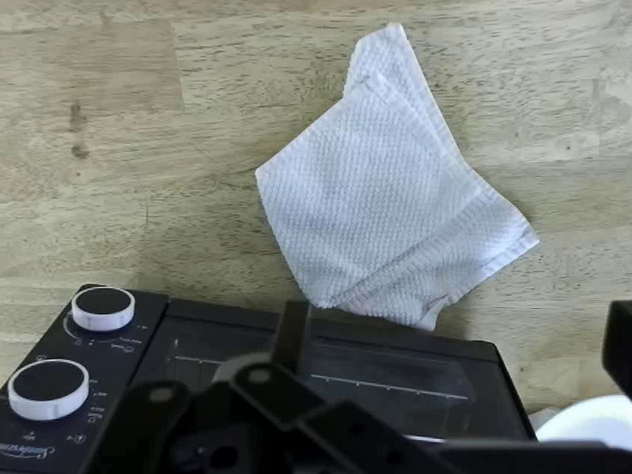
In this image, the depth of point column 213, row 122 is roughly 445 millimeters.
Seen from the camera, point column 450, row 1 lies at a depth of 413 millimeters.
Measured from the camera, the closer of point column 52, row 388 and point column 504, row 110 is point column 52, row 388.
